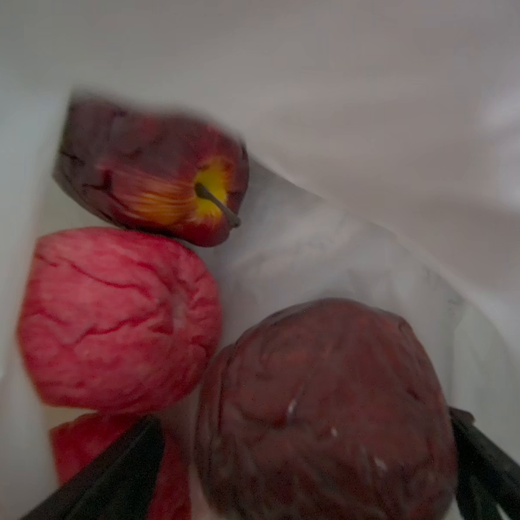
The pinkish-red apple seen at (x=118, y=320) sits 0.066 m from the gripper's fingertips.
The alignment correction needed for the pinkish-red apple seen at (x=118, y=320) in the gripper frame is 0.056 m to the left and 0.032 m up.
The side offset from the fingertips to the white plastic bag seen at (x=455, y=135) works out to 0.069 m to the right.
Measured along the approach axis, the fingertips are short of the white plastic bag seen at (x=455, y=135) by 0.073 m.
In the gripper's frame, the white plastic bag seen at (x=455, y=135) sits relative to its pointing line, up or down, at 0.078 m up.
